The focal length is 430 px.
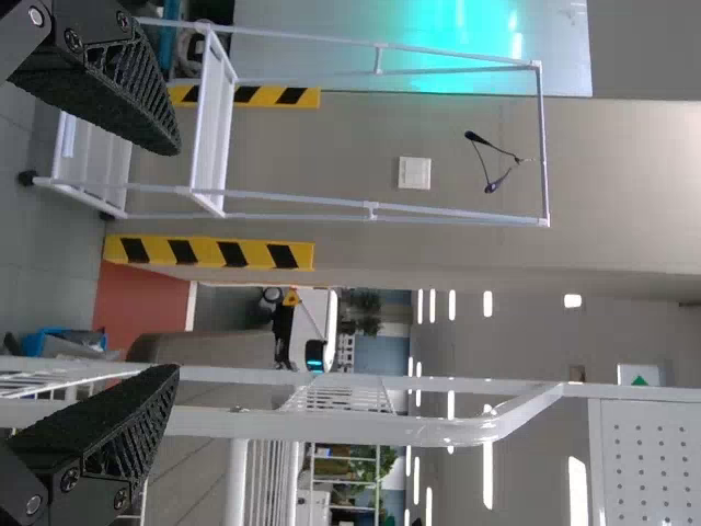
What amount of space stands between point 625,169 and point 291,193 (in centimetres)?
124.5

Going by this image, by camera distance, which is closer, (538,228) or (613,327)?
(538,228)

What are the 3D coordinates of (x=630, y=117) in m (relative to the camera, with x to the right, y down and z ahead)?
(1.065, -0.535, 1.617)

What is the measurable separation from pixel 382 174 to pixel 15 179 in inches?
47.51

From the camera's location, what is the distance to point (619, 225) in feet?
5.048

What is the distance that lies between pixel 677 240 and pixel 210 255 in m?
1.690

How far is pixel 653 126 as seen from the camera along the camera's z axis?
5.263 feet

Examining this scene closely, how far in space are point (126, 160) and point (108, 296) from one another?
23.50 inches

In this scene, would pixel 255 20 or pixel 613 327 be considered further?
pixel 613 327

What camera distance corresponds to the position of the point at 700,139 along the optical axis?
5.197 ft

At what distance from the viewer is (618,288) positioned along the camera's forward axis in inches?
73.52

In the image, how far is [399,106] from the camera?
1.674 m

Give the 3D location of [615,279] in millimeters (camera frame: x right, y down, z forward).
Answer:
(1038, 83, 1670)

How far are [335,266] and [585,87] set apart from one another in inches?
47.92

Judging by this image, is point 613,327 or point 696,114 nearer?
point 696,114

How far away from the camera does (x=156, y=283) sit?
2198 mm

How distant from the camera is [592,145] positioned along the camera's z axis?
1603 millimetres

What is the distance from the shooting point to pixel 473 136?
5.308 ft

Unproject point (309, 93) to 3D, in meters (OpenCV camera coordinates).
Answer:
(-0.159, -0.654, 1.702)

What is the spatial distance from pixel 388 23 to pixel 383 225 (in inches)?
34.76

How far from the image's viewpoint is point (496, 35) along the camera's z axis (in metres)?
1.753
